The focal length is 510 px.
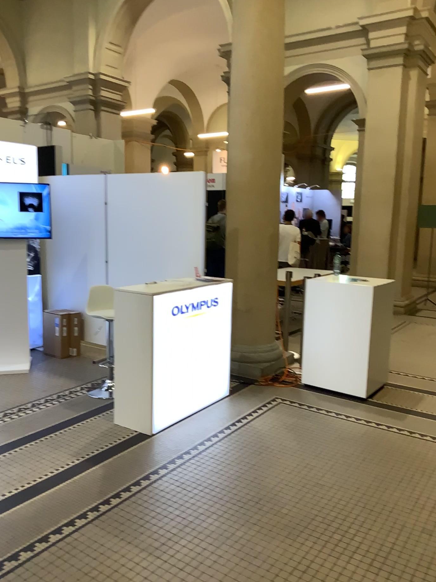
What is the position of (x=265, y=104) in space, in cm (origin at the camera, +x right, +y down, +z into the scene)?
(45, -175, 476)

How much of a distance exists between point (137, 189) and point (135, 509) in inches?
124

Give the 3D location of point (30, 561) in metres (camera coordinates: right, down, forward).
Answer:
(-0.83, 1.20, 2.26)

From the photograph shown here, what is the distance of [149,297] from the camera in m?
3.50

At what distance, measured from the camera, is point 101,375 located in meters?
4.81

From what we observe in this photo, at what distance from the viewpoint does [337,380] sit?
176 inches

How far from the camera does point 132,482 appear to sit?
2.90 meters

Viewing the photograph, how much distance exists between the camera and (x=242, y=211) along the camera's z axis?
4.84 metres

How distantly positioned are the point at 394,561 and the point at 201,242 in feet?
10.1

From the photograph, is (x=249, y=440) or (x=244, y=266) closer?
(x=249, y=440)

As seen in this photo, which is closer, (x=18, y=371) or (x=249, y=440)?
(x=249, y=440)

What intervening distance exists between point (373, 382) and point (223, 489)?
2.08 m

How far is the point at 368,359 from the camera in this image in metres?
4.32

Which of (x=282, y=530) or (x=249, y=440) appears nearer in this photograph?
(x=282, y=530)

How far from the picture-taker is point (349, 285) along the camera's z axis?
4333mm

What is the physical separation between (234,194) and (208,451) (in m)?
2.49

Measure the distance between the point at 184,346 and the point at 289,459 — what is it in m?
1.13

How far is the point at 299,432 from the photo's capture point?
3670mm

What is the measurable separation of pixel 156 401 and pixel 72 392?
120 cm

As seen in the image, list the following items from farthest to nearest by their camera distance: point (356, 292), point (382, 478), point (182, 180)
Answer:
point (182, 180) → point (356, 292) → point (382, 478)

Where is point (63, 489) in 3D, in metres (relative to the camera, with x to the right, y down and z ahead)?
(-0.86, 1.11, 2.83)

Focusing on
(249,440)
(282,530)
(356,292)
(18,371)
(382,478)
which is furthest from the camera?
(18,371)

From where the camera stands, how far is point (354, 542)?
2.44 m
